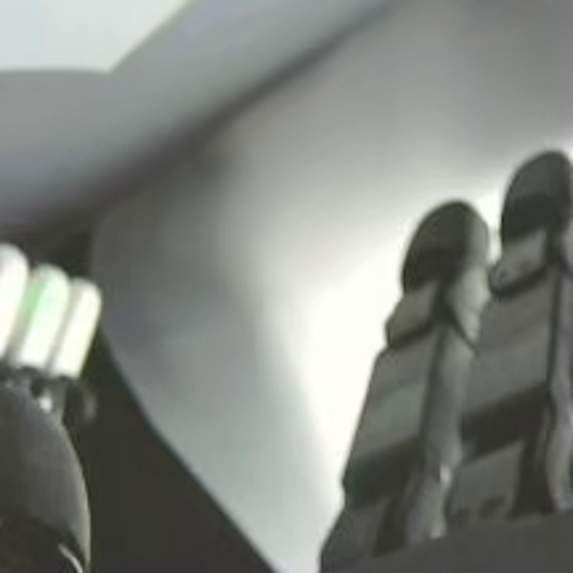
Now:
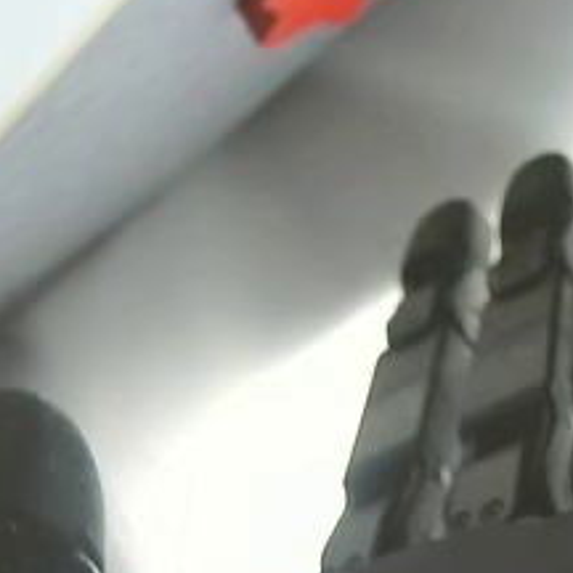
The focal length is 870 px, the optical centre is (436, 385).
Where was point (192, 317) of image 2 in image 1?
[402, 142]
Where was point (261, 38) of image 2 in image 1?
out of view
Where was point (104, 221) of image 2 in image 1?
[331, 32]
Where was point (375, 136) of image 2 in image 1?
out of view
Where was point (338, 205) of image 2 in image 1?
out of view
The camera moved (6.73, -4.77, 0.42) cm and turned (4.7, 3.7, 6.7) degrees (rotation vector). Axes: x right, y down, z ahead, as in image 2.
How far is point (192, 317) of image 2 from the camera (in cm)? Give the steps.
Match in image 1: (402, 142)
Lens distortion: small
Without the rotation = (402, 142) rotated by (-4.7, -3.7, -6.7) degrees = (323, 225)
Shift in x = 323 - 192 = 131 px
Pixels from centre = 323 - 436 = -113 px
Depth = (focal length · move right - pixels from centre · move ahead) / shift = (870 · 6.73 - (-113) · 0.42) / 131 = (5855.1 - (-47.46)) / 131 = 5902.56 / 131 = 45.1 cm
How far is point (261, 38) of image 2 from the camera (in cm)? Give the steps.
Match in image 1: out of view, so can't triangulate
Depth ≈ 28.9 cm
